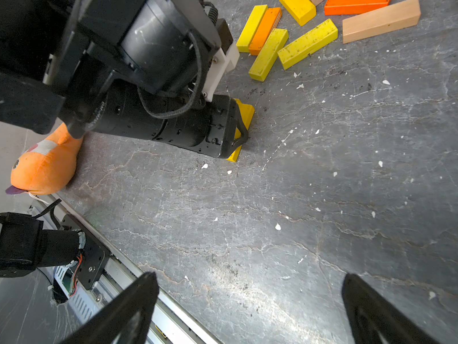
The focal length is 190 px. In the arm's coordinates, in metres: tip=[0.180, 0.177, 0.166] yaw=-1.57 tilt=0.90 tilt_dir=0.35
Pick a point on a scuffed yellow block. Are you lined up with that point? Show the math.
Scuffed yellow block: pixel (257, 13)
Where the gripper would land if lowered vertically: (304, 264)
Error right in the picture ≈ -0.050 m
Error up in the picture ≈ 0.412 m
Picture right, in the arm's axes = (cos(yaw), sin(yaw)) = (cos(-1.57), sin(-1.57)) = (0.001, -1.000)
Picture up, in the arm's axes = (-sin(yaw), cos(yaw)) = (1.000, 0.001)
Move = error right * picture right + error up * picture up = -0.050 * (0.001, -1.000) + 0.412 * (1.000, 0.001) = (0.412, 0.050) m
Target = tip + move = (0.180, 0.177) + (0.412, 0.050) = (0.592, 0.227) m
Distance to move = sqrt(0.412^2 + 0.050^2) = 0.415 m
Lined up (within 0.02 m)? 0.415 >= 0.02, so no
